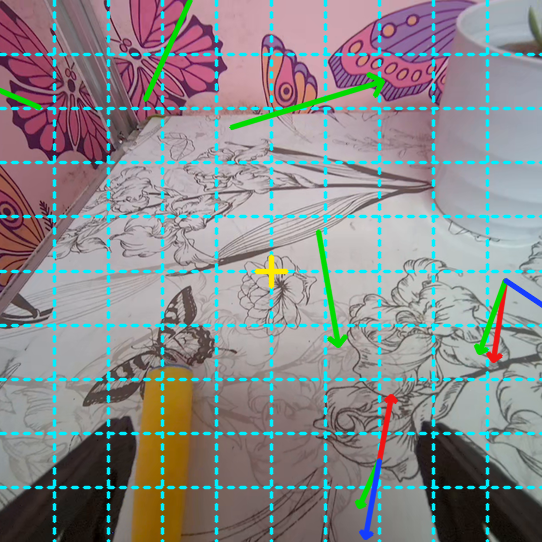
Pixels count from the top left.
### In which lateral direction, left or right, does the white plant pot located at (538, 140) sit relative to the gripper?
right

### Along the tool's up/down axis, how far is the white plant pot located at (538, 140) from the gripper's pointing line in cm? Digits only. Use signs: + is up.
+7.1

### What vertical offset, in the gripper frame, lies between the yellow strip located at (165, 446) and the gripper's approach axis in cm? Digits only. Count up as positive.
-4.9

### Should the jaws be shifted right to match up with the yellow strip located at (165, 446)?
no

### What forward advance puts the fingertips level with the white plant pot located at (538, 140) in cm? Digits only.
11.2

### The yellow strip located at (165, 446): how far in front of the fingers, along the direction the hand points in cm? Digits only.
3.1

